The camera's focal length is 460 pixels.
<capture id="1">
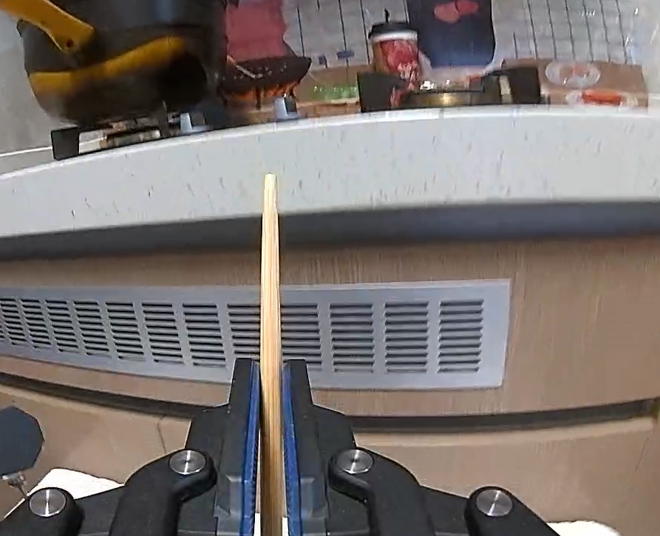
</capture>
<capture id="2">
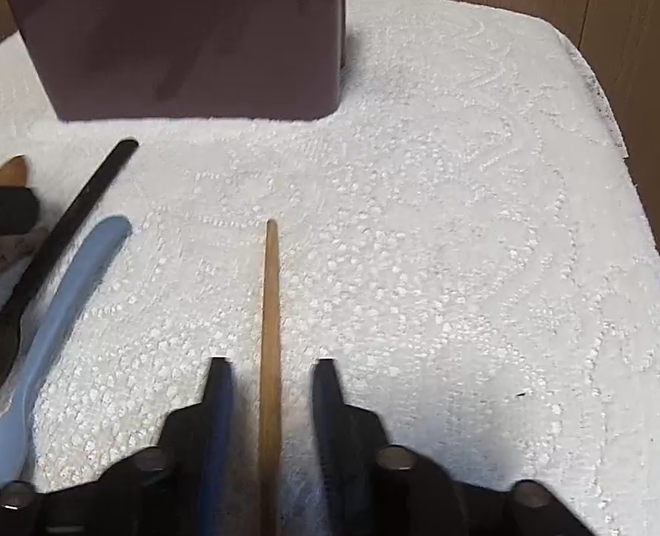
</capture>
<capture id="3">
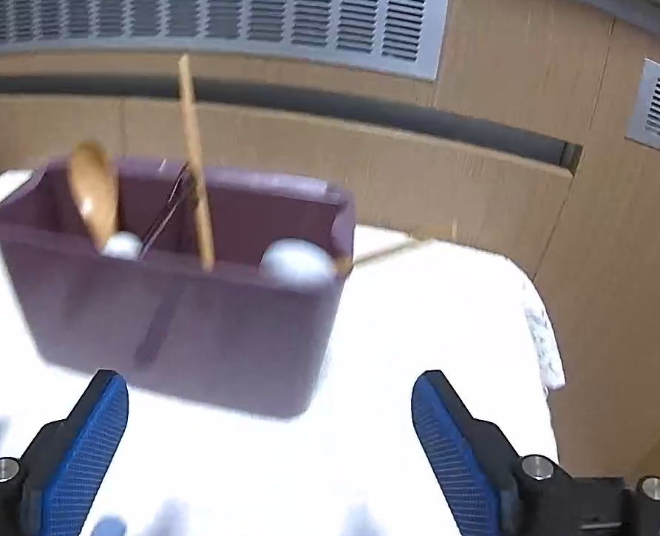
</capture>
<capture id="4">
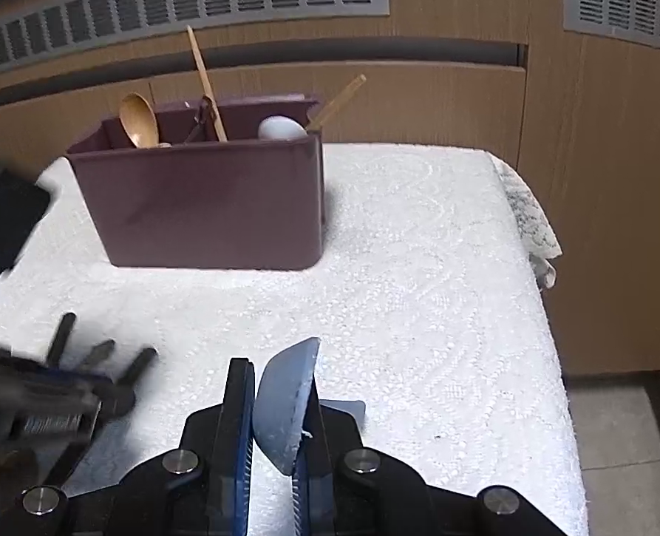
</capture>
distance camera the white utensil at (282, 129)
26.8 centimetres
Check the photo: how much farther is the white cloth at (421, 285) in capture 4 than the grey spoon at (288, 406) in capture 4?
23.1 centimetres
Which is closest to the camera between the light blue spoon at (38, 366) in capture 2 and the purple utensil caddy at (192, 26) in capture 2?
the light blue spoon
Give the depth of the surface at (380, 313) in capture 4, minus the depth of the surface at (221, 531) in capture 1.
23.4 centimetres
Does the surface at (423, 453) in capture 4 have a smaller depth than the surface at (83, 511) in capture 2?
no
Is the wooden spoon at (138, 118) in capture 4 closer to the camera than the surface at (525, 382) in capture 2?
no
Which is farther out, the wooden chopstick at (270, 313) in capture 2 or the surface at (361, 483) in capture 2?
the wooden chopstick at (270, 313) in capture 2
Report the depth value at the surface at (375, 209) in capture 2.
18.6 centimetres
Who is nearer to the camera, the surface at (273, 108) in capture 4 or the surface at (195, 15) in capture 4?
the surface at (273, 108) in capture 4
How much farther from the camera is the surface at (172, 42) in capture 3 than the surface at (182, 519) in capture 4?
29.0 centimetres
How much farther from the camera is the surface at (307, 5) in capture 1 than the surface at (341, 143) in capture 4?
24.2 centimetres
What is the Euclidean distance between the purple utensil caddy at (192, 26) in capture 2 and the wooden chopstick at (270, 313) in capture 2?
13.9 centimetres
